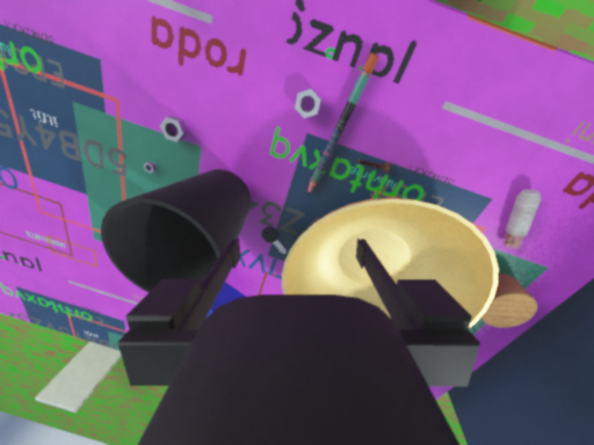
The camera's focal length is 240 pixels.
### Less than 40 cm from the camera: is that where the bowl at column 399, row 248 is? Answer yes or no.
yes

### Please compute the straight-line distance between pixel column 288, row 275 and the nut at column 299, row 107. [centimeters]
roughly 15.3 cm

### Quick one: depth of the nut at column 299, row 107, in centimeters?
Approximately 19.9 cm.

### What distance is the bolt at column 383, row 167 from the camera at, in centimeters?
Approximately 21.7 cm.

